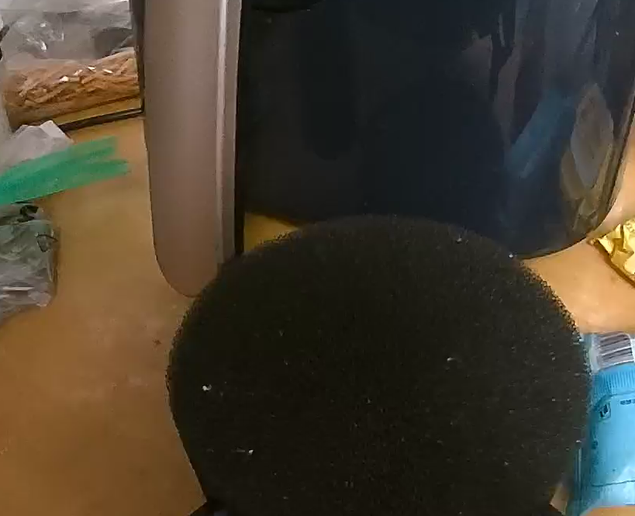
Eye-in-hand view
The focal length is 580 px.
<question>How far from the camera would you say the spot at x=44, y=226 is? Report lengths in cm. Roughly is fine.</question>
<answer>~28 cm.</answer>
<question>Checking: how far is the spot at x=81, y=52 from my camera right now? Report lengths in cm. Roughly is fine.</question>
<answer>~45 cm.</answer>
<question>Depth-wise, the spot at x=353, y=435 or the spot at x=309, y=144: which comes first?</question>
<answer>The spot at x=353, y=435.</answer>
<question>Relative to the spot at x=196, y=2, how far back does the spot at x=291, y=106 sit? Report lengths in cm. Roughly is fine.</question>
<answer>~6 cm.</answer>
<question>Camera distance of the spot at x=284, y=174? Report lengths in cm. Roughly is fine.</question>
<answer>~23 cm.</answer>
